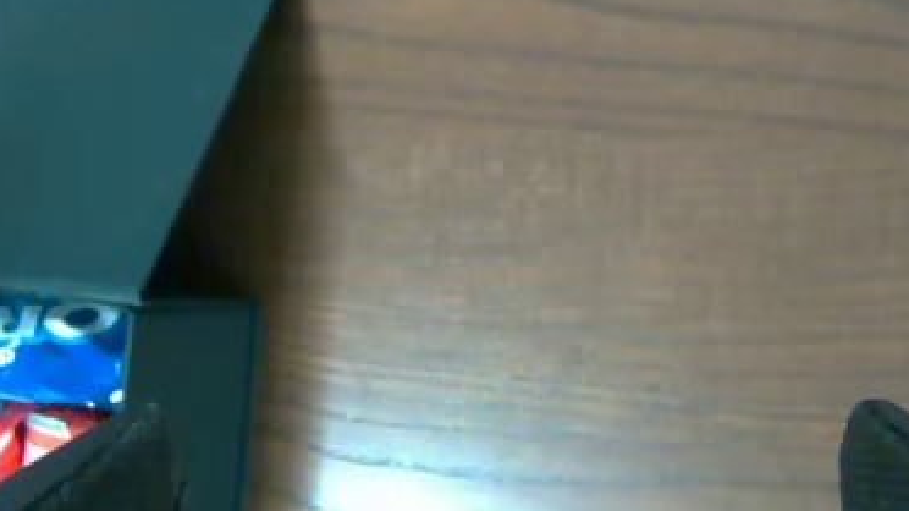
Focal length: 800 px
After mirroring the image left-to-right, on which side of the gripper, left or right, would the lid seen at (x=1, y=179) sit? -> right
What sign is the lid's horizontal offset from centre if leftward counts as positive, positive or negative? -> positive
